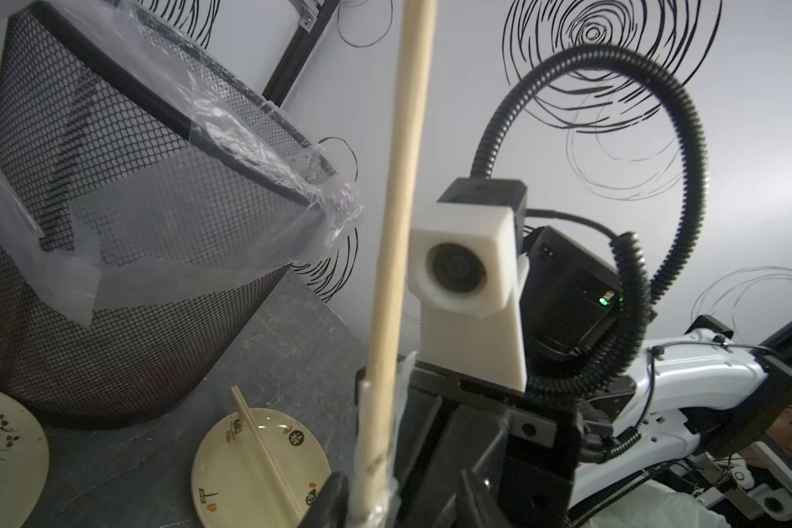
- Suppose I mirror this picture across its vertical axis. Would the small plate at (243, 515) then appear on the right or left?
- right
- A vertical line starts at the photo's centre and slides sideways. To reach a side edge without ever crossing the small plate at (243, 515), which way should it slide, left or right?
- right
- If this photo were placed immediately to the left of another photo, would the cream plate at (12, 454) be closer to the join than to this photo's outer edge?
- no
